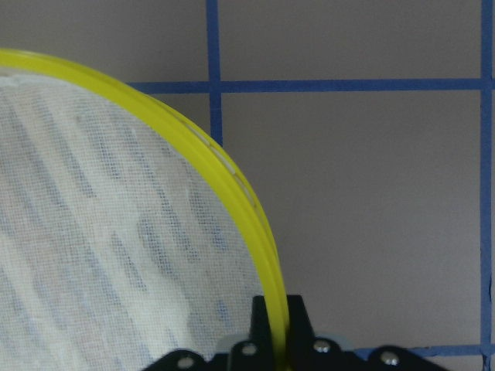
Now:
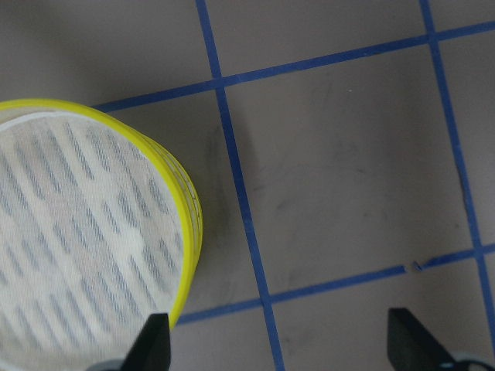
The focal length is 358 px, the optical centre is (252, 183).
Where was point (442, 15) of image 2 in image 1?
[235, 61]
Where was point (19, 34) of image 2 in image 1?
out of view
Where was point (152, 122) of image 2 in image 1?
out of view
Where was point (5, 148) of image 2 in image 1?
out of view
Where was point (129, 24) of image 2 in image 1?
out of view
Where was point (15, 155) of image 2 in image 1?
out of view
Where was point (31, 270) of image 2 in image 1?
out of view
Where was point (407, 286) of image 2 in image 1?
out of view
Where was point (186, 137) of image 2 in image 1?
out of view
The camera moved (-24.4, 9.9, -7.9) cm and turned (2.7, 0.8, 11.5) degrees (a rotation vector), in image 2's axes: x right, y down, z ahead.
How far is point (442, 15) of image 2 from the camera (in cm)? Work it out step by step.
Same point in image 1: (235, 61)
Lens distortion: small
With the camera's turn undone = (235, 61) rotated by (-2.7, -0.8, -11.5) degrees = (208, 86)
Shift in x = 208 − 442 = -234 px
Pixels from centre = 208 − 252 = -44 px
Depth = (focal length × move right − pixels from centre × move ahead) / shift = (358 × (-24.4) − (-44) × (-7.9)) / (-234) = (-8735.2 − 347.6) / (-234) = -9082.8 / (-234) = 38.8 cm
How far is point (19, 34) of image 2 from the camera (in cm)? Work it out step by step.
Same point in image 1: out of view, so can't triangulate
Depth ≈ 37.3 cm
